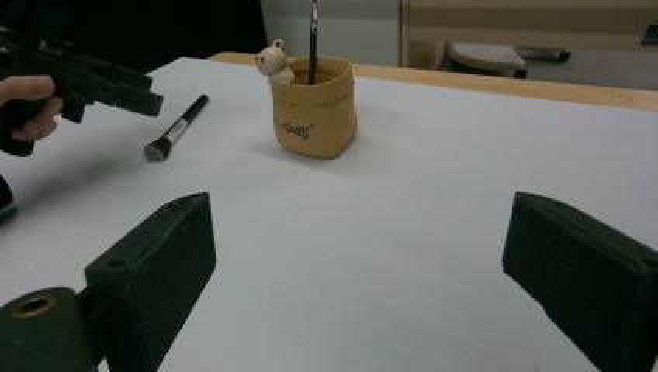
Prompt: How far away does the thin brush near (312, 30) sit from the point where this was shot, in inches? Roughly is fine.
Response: 13 in

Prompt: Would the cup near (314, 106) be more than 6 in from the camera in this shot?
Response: yes

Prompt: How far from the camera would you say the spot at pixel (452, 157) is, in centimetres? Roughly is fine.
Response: 31 cm

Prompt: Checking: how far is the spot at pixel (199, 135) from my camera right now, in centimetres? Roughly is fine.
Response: 40 cm

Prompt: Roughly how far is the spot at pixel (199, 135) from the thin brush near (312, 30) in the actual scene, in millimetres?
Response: 182 mm

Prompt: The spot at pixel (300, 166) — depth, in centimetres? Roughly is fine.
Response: 33 cm

